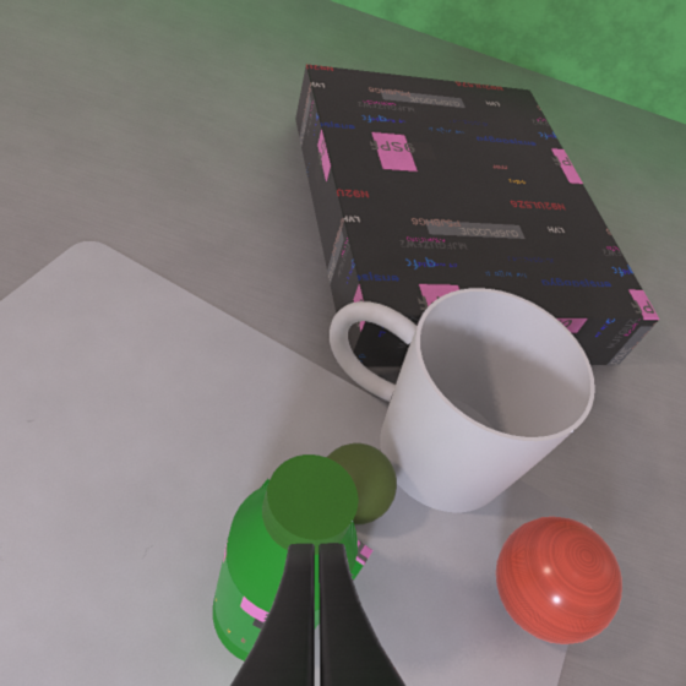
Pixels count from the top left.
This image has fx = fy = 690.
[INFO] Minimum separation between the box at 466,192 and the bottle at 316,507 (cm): 12.6 cm
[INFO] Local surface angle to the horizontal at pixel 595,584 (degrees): 24°
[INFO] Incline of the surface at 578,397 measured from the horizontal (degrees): 87°
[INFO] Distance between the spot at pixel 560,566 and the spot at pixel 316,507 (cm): 13.7 cm
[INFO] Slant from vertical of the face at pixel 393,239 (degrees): 90°
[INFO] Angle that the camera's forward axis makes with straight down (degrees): 40°
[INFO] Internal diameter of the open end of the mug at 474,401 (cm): 8.4 cm
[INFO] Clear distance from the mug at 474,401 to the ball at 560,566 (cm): 2.0 cm
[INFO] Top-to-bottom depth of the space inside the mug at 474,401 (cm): 8.5 cm
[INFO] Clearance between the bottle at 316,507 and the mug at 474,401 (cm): 6.6 cm
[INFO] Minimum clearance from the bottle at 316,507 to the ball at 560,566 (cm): 8.2 cm
